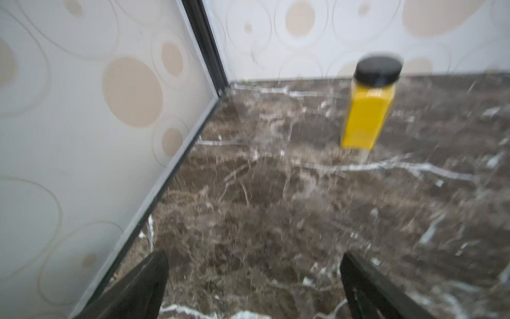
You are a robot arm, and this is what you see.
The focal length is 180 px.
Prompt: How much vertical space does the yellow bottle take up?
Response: I'd say 107mm.

